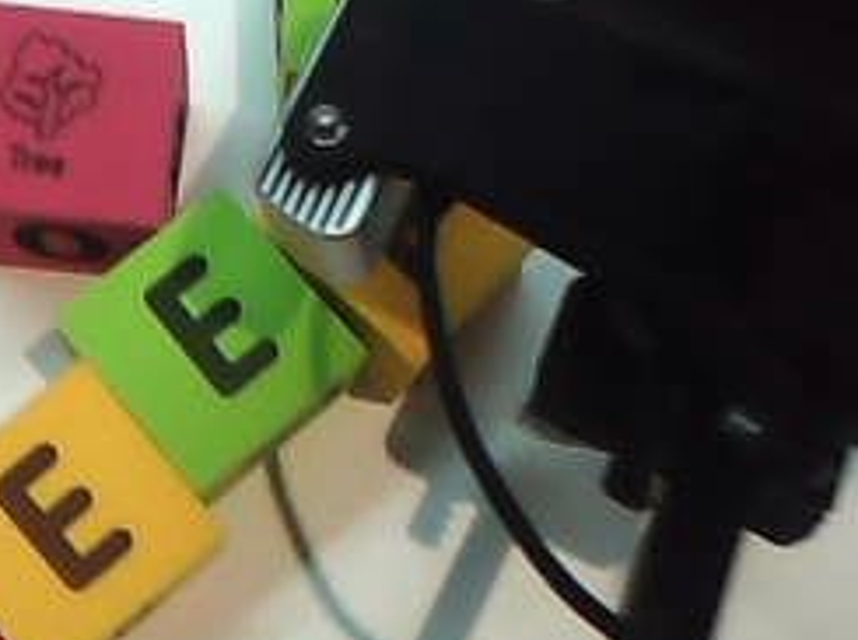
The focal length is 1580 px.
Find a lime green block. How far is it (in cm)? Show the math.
Pixel: (204, 330)
Edge pixels: (137, 250), (289, 429)
Size in the image = sqrt((289 - 137)^2 + (429 - 250)^2) = 235 px
True size ≈ 5.2 cm
Distance = focal length * true size / size in the image = 1580 * 5.2 / 235 = 35.0 cm
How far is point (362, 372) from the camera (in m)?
0.378
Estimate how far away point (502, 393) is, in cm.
39.7
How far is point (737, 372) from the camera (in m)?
0.277
